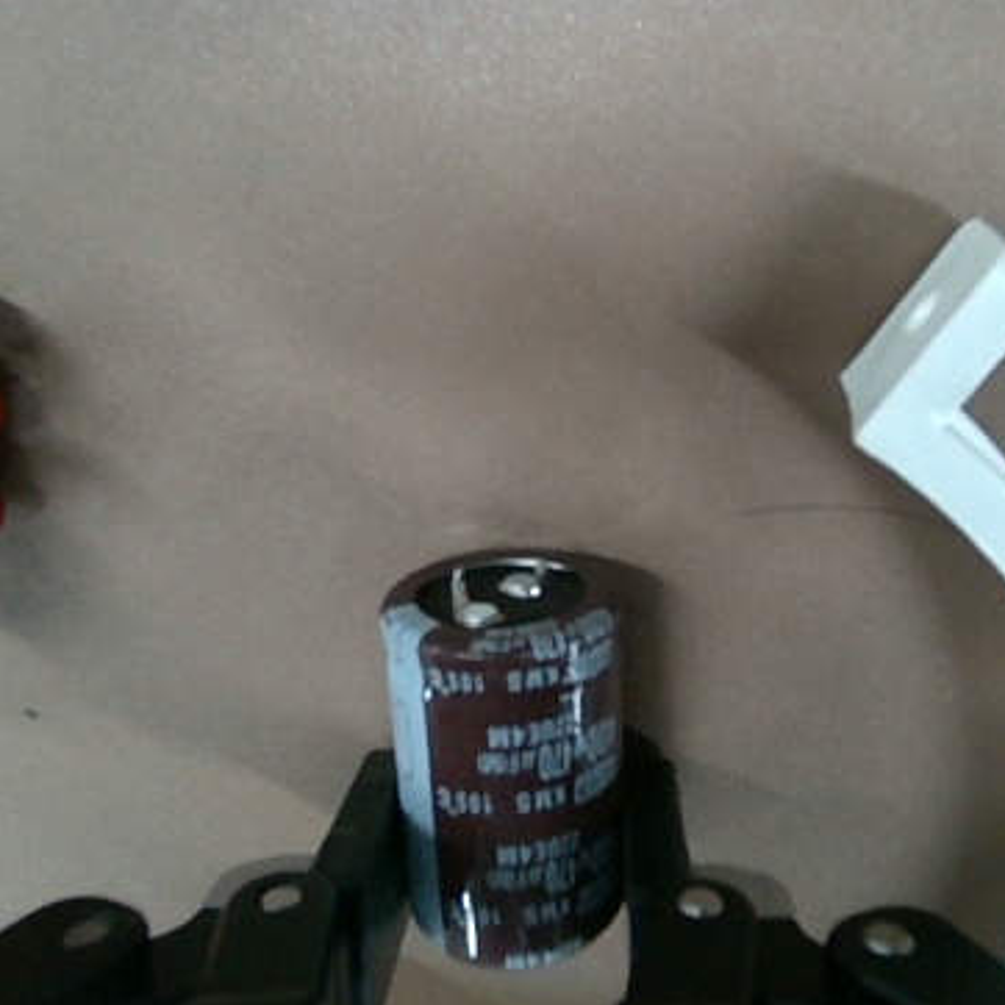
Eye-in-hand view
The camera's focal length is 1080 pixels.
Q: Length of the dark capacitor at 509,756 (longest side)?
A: Roughly 5.2 centimeters at its longest.
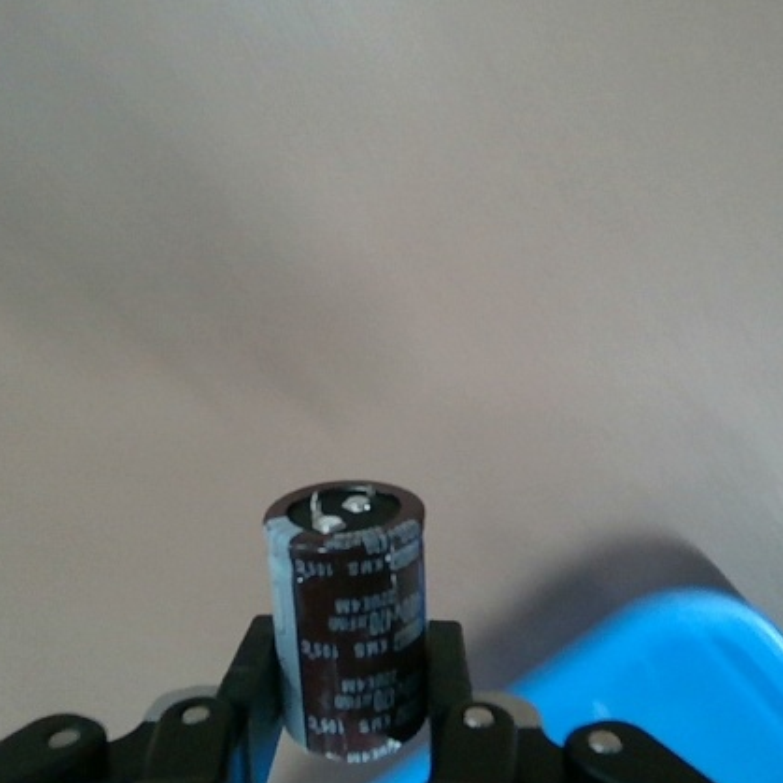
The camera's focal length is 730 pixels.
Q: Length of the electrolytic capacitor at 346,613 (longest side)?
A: Roughly 5.2 centimeters at its longest.
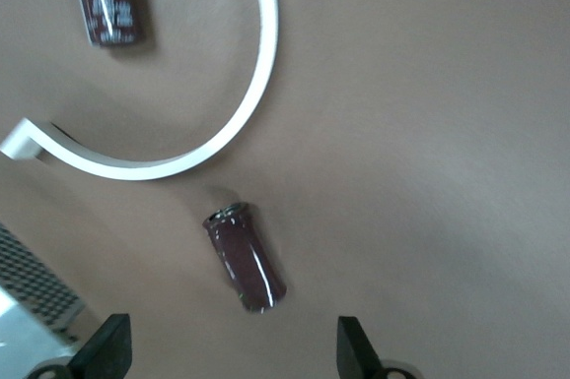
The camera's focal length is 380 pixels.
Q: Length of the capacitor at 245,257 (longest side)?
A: Roughly 6.8 centimeters at its longest.
